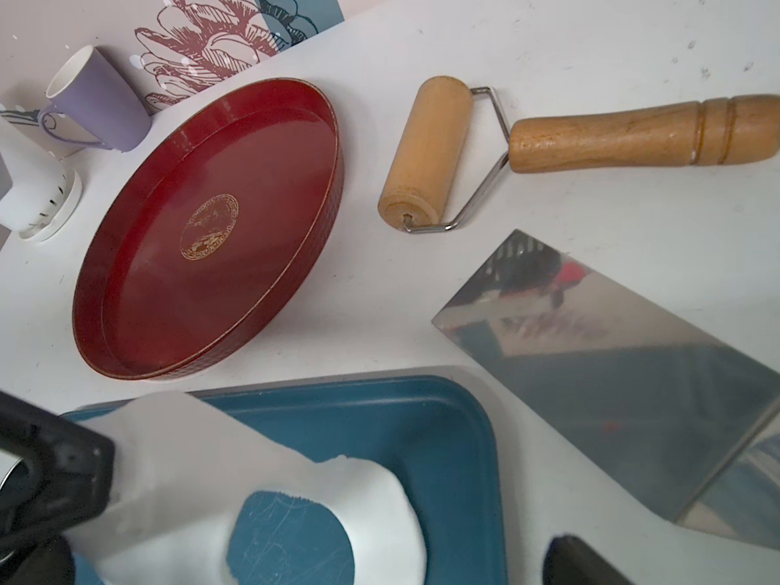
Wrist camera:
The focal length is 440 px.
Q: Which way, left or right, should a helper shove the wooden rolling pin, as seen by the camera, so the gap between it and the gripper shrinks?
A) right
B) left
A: B)
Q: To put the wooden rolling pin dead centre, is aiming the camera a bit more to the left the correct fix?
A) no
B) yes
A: A)
